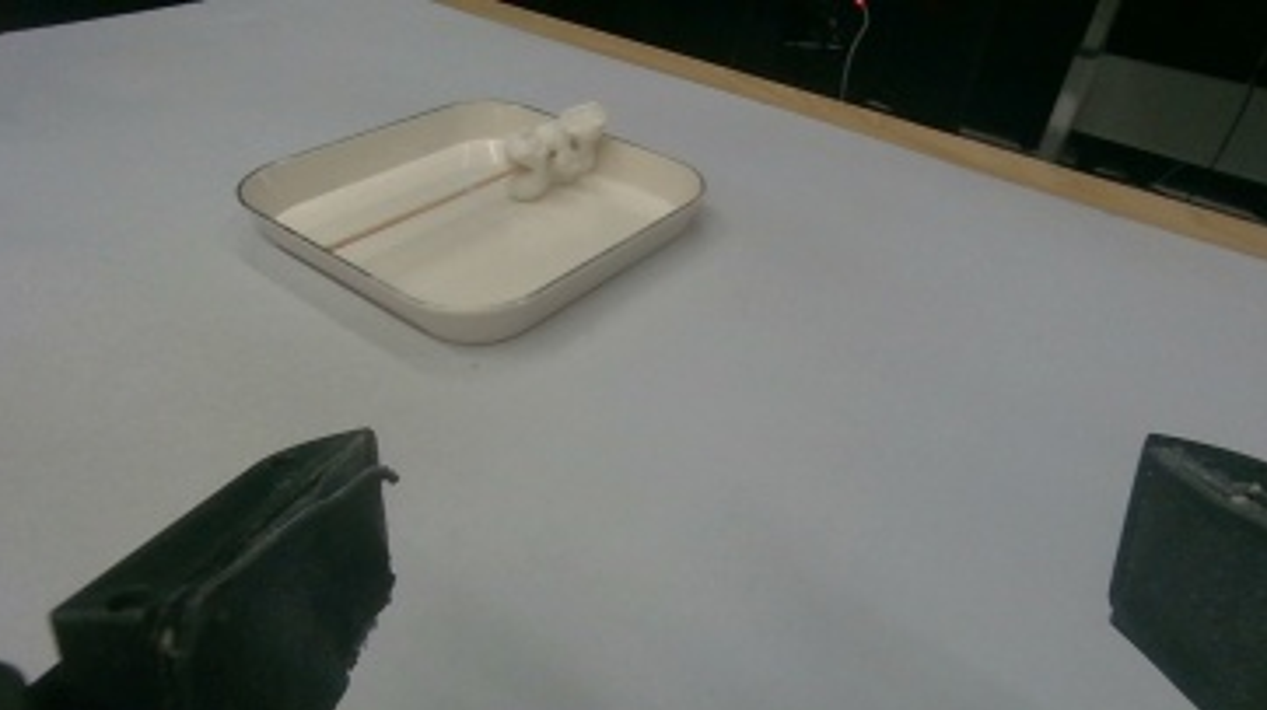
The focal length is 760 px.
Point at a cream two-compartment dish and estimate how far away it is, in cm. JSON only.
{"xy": [407, 204], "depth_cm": 33.0}
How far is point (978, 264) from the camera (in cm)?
32.7
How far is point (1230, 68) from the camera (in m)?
1.339
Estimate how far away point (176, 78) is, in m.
0.426
